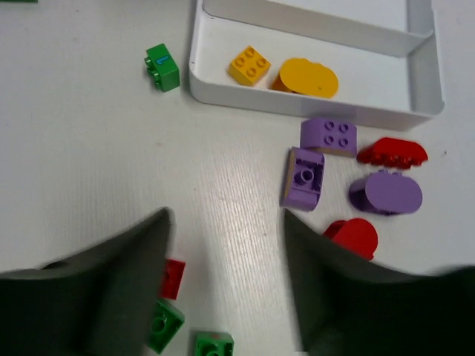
[request] If the yellow lego at (249,66) should be pushed toward the small green lego at (162,67), do the fingers go on its left or right side in the camera image?
[reply] right
[request] Going to the small green lego at (162,67) after the yellow lego at (249,66), would the gripper head left or right?
[reply] left
